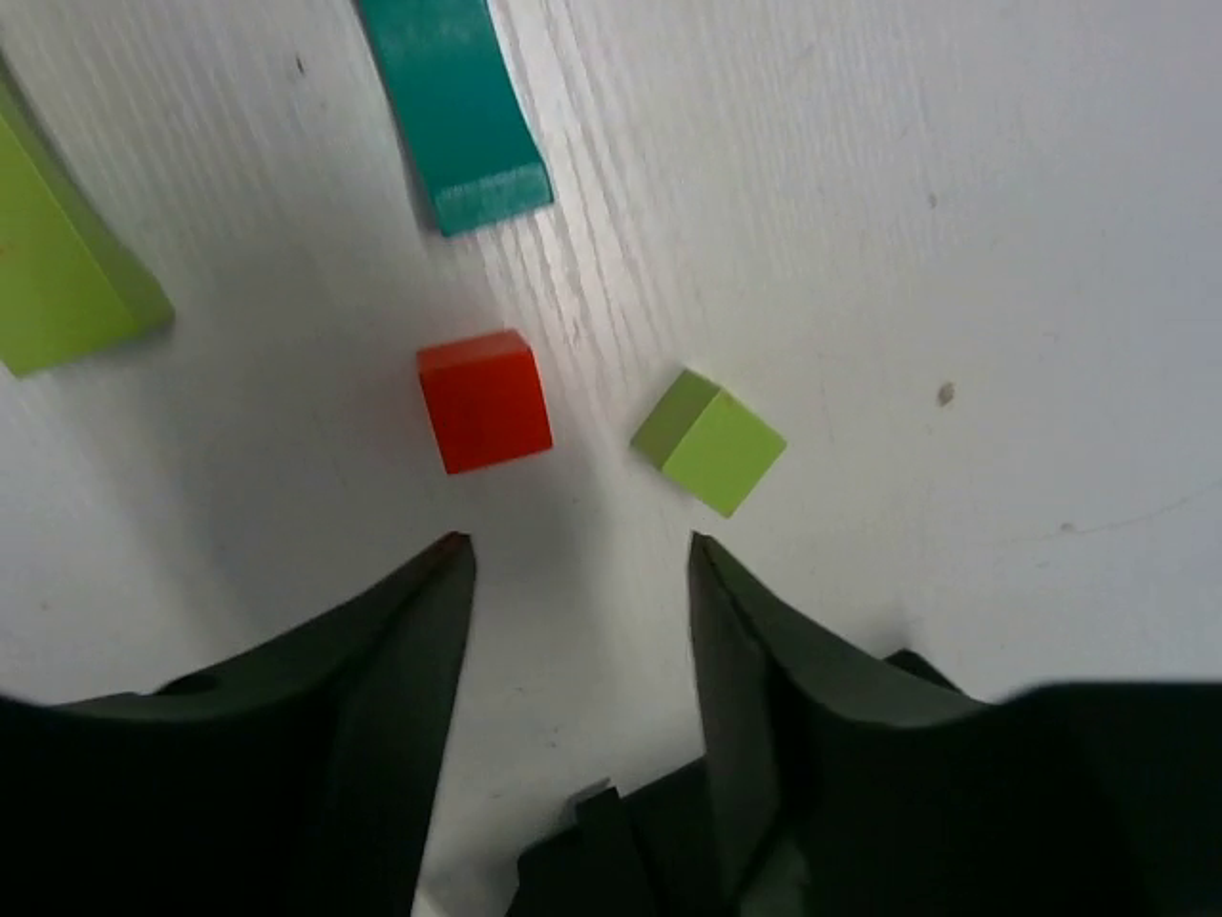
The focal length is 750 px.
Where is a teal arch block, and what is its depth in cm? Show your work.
Location: (464, 128)
Opposite edges: (399, 122), (510, 82)
Span in pixels = sqrt((510 - 399)^2 + (122 - 82)^2) = 118 px
Real span: about 2.4 cm
Depth = focal length * real span / span in pixels = 750 * 2.4 / 118 = 15.3 cm
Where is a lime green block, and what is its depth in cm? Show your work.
Location: (701, 438)
Opposite edges: (659, 404), (756, 481)
Span in pixels = sqrt((756 - 659)^2 + (481 - 404)^2) = 124 px
Real span: about 3.2 cm
Depth = focal length * real span / span in pixels = 750 * 3.2 / 124 = 19.4 cm
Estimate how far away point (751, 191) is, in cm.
18.7
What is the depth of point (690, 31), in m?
0.17
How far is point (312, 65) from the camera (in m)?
0.16
